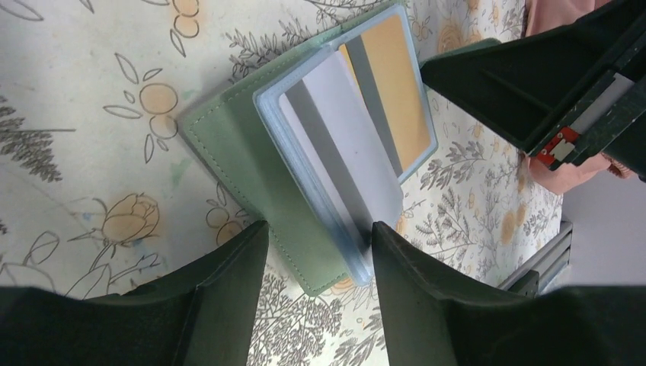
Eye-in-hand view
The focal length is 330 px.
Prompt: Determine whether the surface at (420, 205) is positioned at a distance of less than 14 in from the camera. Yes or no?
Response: Yes

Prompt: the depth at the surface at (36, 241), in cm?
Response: 9.9 cm

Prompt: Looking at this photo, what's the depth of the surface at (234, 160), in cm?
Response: 13.1 cm

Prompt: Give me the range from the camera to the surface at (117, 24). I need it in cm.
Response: 10.6 cm

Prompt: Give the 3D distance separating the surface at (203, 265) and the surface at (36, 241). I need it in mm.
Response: 54 mm

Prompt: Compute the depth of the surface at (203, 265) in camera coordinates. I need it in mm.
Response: 93 mm

